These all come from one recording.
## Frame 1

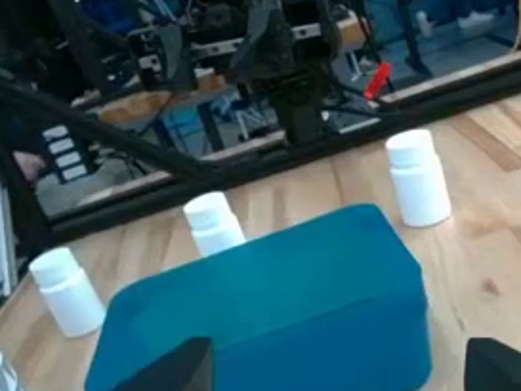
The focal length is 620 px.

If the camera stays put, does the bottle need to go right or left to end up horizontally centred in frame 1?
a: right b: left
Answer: b
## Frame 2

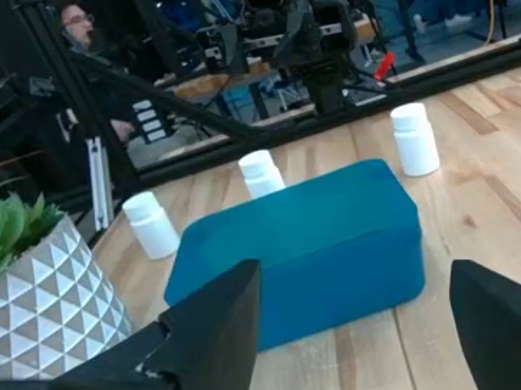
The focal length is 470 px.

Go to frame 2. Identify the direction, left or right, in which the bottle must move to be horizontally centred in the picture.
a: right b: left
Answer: b
